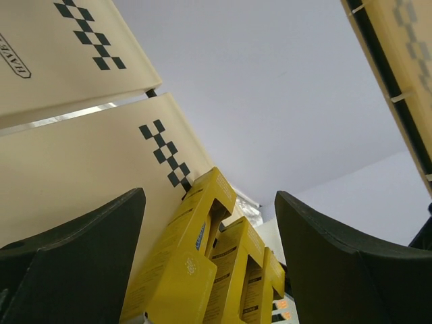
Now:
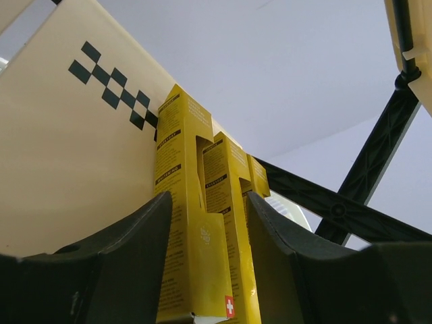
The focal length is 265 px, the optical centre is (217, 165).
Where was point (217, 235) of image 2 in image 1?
moved
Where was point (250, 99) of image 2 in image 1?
[270, 141]
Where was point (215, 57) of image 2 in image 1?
[246, 107]
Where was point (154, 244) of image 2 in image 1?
on the gripper
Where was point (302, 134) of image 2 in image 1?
[313, 175]
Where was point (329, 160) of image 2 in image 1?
[337, 199]
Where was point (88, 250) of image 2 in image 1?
on the gripper
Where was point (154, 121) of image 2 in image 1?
moved
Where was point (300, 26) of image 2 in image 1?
[306, 89]
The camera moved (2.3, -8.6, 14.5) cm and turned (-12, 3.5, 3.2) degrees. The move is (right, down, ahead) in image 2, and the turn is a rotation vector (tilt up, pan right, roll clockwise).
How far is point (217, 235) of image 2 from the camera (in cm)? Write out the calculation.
Same point in image 1: it moved, so can't triangulate
Depth by eye ≈ 16.0 cm
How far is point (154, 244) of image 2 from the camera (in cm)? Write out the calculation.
Same point in image 1: it moves with the camera, so can't triangulate
Depth by eye ≈ 11.4 cm
